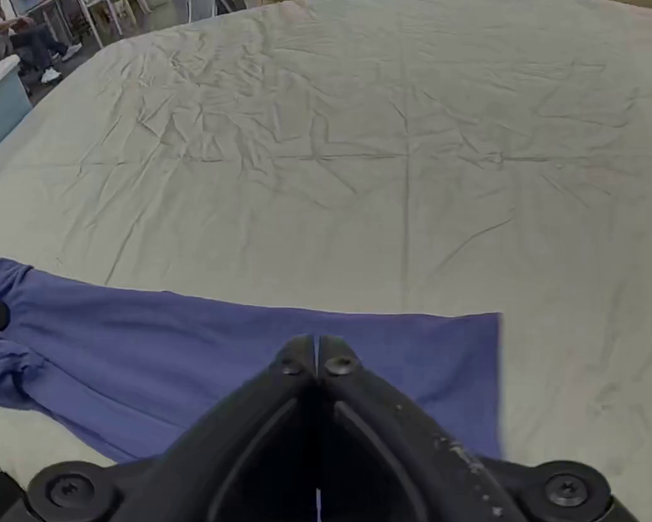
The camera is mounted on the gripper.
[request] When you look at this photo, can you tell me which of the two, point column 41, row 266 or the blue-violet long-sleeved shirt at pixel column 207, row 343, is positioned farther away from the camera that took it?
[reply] point column 41, row 266
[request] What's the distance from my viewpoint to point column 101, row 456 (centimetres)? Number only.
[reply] 25.1
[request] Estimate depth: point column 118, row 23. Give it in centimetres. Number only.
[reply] 294.0
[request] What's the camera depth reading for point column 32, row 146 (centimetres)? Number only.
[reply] 60.6
